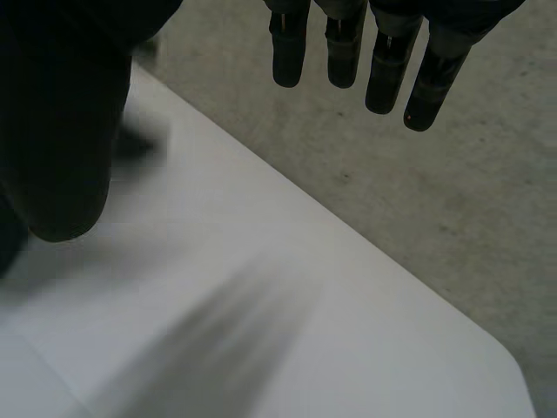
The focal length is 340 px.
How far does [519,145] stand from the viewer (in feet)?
1.76

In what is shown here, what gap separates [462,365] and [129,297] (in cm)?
48.3

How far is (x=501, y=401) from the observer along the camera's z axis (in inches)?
19.48

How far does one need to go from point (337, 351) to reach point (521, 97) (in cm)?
46.9

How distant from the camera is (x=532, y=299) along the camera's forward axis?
0.58m

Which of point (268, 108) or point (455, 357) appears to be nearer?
point (455, 357)

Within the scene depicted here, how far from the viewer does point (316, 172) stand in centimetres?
69.0

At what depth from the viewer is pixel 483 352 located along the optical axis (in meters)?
0.57

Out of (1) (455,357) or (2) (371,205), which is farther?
(2) (371,205)

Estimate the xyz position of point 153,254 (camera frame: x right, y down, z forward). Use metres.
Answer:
(-0.152, 0.061, 0.427)

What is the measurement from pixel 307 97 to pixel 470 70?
27.5 cm

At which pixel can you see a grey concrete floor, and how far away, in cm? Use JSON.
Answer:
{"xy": [452, 191], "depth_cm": 59.4}

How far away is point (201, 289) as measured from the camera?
1.372 ft

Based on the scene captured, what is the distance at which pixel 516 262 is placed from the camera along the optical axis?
0.58 metres

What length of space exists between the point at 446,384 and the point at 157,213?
46.0 centimetres

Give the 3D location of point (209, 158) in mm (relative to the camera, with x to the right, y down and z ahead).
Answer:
(-122, -88, 632)

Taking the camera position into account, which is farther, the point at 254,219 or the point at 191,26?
the point at 191,26

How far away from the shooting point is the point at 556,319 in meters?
0.58
